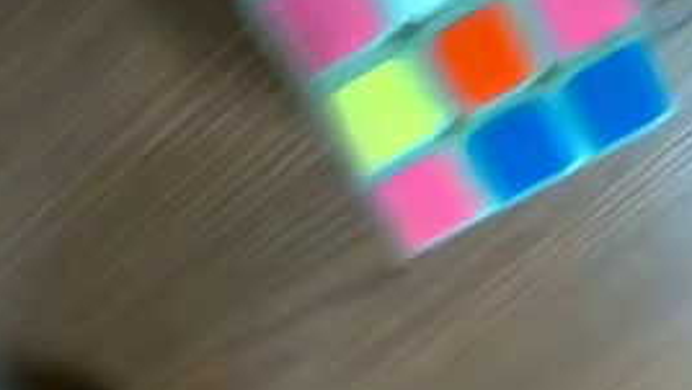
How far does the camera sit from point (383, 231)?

21.6 centimetres

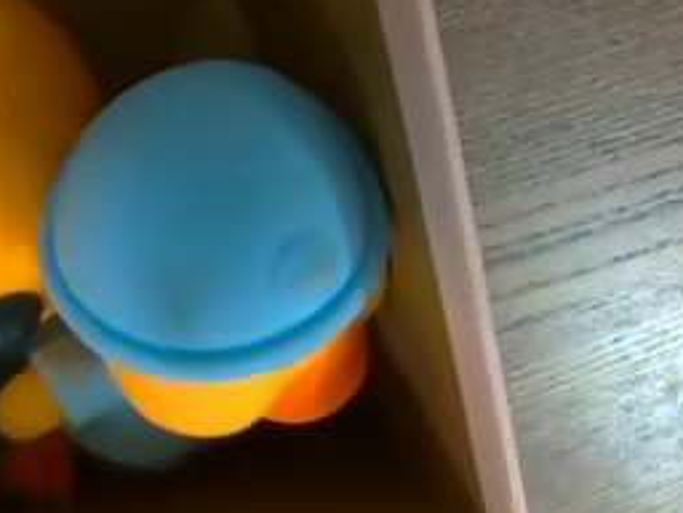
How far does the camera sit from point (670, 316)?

25.3 centimetres

